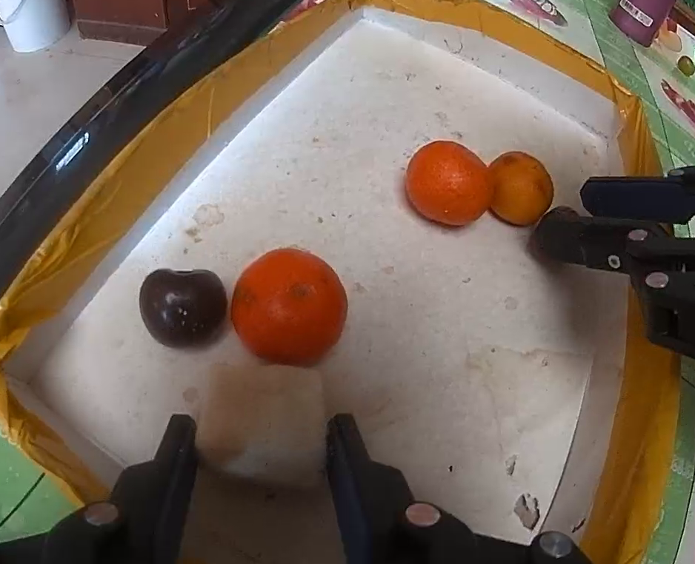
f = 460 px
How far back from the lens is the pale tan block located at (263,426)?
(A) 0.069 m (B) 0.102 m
(B)
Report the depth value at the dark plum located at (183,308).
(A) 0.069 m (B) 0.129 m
(B)
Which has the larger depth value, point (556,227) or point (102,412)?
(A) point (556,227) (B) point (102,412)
(A)
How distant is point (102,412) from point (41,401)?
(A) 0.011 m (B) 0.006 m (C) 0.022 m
(C)
